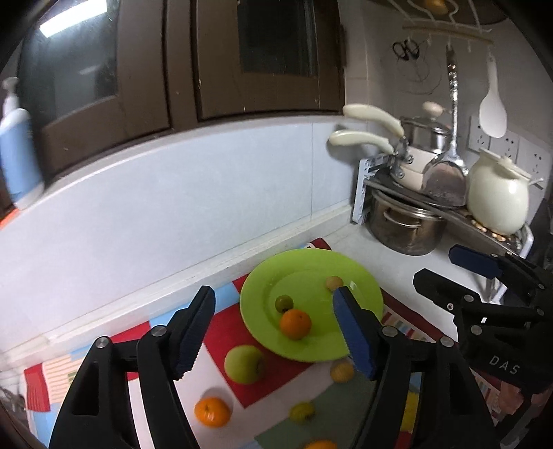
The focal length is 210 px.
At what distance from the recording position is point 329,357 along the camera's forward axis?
22.5 cm

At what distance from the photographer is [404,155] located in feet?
1.14

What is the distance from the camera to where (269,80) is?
308mm

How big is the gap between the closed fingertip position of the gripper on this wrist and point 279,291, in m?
0.21

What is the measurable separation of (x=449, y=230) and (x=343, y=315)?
0.58 m

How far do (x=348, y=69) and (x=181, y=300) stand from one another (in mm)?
601

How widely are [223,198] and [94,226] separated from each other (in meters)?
0.19

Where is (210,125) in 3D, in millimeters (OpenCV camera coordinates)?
(-100, -171, 291)

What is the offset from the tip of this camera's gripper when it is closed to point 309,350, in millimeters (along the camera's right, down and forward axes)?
(45, 114, 109)

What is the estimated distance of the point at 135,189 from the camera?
21.5cm

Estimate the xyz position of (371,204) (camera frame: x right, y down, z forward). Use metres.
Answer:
(0.243, -0.073, 0.488)

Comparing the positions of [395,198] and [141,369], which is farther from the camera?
[395,198]

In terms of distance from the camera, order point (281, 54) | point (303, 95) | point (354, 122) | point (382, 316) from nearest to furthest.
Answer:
point (382, 316) → point (281, 54) → point (303, 95) → point (354, 122)

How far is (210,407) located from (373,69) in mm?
661

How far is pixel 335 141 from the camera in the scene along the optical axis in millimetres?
340

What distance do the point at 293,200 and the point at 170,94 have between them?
279 millimetres

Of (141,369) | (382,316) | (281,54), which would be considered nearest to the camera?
(141,369)

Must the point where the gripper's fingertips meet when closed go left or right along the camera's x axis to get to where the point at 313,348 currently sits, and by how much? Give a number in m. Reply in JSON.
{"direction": "right", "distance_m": 0.051}

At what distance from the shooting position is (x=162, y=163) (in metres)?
0.22

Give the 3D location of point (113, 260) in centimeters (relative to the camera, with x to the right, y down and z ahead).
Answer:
(-22.0, 3.6, 22.8)

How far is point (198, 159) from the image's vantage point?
24.9 cm

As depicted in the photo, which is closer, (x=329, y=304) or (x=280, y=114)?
(x=329, y=304)

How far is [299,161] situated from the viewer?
1.152 ft

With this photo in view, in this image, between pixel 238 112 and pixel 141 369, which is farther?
pixel 238 112

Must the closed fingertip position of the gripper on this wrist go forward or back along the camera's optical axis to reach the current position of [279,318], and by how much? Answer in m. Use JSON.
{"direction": "forward", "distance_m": 0.163}

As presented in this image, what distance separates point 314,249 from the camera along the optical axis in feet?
1.30

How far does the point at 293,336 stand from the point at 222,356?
101mm
